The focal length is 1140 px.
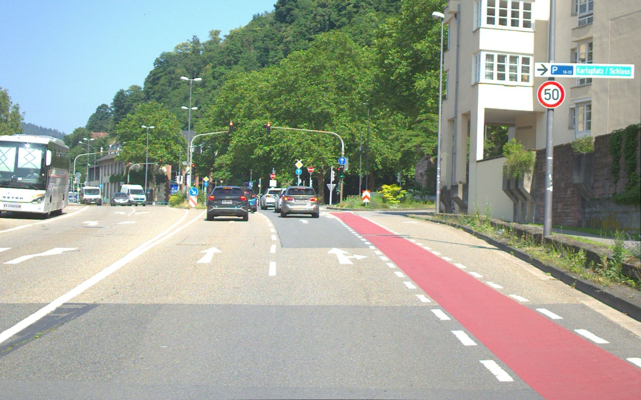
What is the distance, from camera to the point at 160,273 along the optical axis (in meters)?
18.8

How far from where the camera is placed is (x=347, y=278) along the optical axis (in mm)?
18149

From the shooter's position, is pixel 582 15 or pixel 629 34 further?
pixel 582 15

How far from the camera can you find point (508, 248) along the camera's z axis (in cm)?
2719

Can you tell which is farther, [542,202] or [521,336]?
[542,202]

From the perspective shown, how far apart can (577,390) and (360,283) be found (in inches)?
350

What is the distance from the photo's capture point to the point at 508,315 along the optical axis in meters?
13.1

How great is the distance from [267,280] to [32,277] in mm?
3757

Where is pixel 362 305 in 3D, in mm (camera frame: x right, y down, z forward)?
(548, 1363, 14352)

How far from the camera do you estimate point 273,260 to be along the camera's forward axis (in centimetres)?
2177

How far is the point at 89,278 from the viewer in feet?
58.7

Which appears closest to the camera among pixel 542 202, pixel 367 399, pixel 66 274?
pixel 367 399

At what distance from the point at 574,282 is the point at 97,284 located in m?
7.33

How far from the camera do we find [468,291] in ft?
53.0

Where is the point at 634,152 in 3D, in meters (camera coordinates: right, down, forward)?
(9.81, -1.33, 35.45)

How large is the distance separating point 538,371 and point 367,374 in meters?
1.39

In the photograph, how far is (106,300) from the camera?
1472 cm

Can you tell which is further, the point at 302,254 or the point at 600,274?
the point at 302,254

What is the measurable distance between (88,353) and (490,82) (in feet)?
154

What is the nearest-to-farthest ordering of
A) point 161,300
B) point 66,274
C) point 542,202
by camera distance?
point 161,300, point 66,274, point 542,202

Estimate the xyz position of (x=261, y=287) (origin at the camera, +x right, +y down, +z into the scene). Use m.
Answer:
(-0.82, 1.32, 16.60)

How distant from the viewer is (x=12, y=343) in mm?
10696

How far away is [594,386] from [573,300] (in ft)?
21.1
